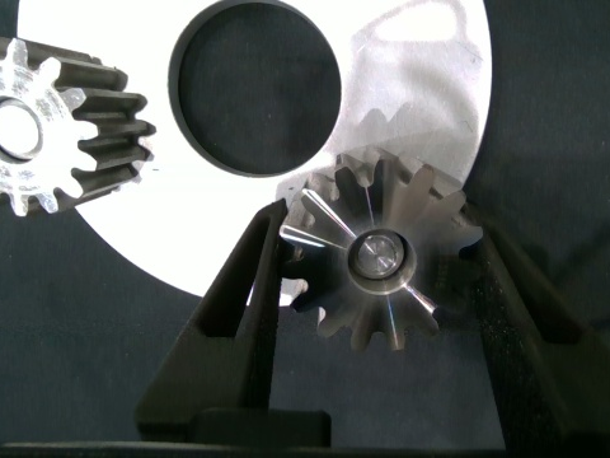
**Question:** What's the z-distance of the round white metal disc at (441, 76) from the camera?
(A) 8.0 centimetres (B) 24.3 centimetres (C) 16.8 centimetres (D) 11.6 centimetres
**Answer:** D

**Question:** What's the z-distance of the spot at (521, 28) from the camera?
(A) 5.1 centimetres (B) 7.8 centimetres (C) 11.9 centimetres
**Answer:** C

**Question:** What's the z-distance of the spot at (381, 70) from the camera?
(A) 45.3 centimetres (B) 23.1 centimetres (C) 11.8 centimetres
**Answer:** C

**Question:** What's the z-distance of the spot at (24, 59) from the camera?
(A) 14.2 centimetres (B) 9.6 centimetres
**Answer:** B

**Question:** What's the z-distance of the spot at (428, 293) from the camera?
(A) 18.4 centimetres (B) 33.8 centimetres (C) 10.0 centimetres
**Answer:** C

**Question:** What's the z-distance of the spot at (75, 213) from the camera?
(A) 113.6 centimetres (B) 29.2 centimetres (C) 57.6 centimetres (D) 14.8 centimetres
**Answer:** D

